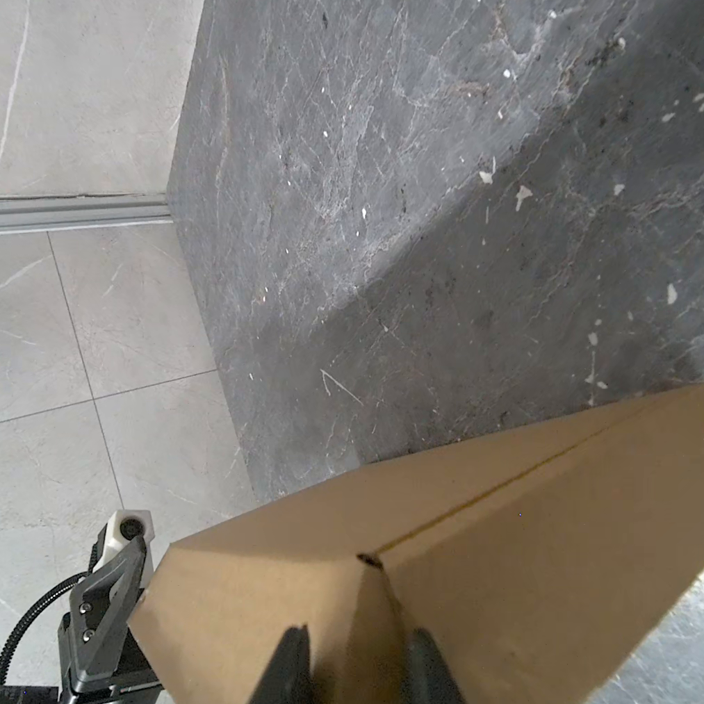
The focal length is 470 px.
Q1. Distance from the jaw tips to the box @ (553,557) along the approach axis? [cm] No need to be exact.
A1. 3 cm

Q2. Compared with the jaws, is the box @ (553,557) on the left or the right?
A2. right

